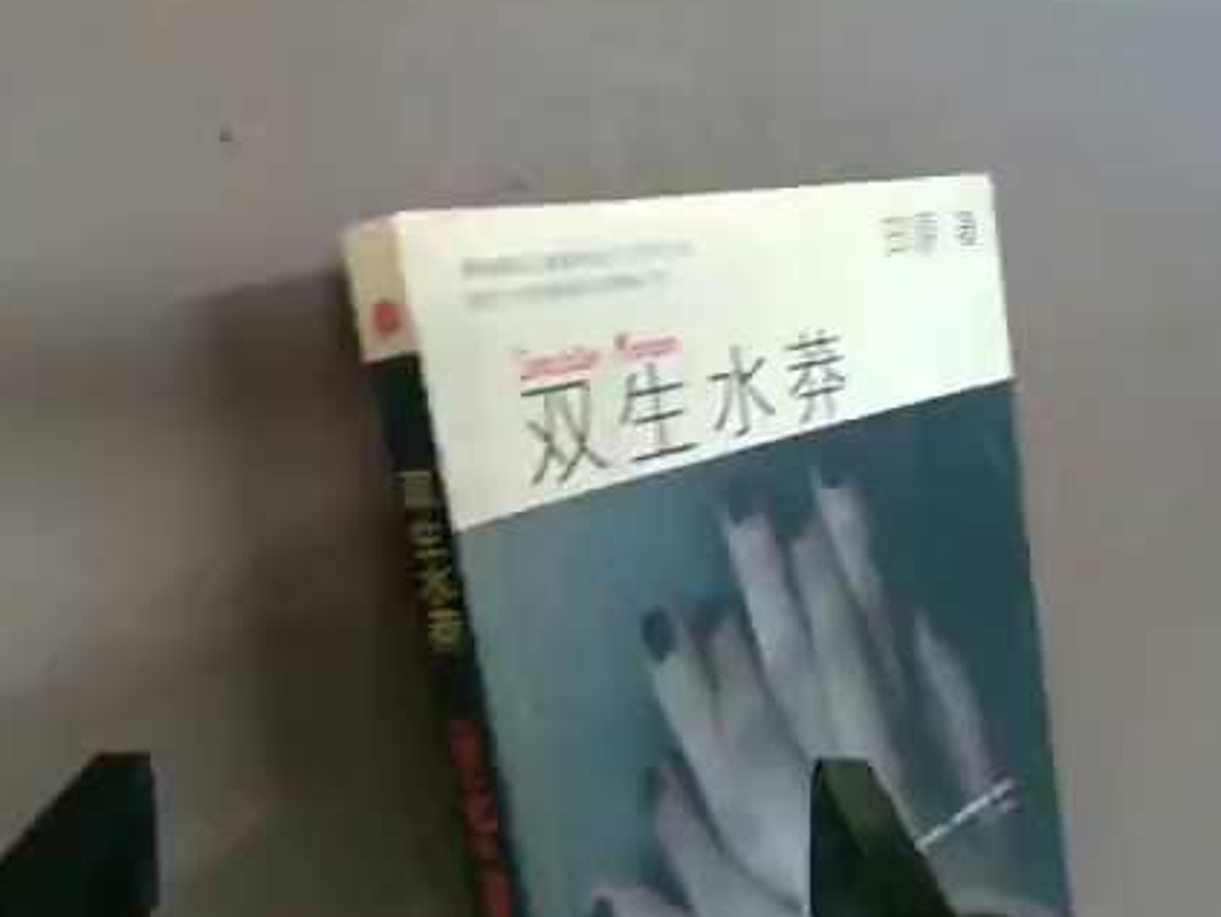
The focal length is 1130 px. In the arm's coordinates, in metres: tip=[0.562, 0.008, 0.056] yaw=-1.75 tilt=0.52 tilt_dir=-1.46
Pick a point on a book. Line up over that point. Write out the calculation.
Book: at (701, 432)
Spot straight below the gripper: (358, 691)
Gap right in the picture ≈ 0.058 m
Gap up in the picture ≈ 0.048 m
Picture right, in the arm's axes = (cos(yaw), sin(yaw)) = (cos(-1.75), sin(-1.75)) = (-0.178, -0.984)
Picture up, in the arm's axes = (-sin(yaw), cos(yaw)) = (0.984, -0.178)
Move = gap right · picture right + gap up · picture up = 0.058 · (-0.178, -0.984) + 0.048 · (0.984, -0.178) = (0.037, -0.066) m
Target = tip + move = (0.562, 0.008) + (0.037, -0.066) = (0.599, -0.058) m
Distance to move = √(0.037² + (-0.066)²) = 0.076 m
Lined up already (within 0.02 m)? 0.076 ≥ 0.02, so no
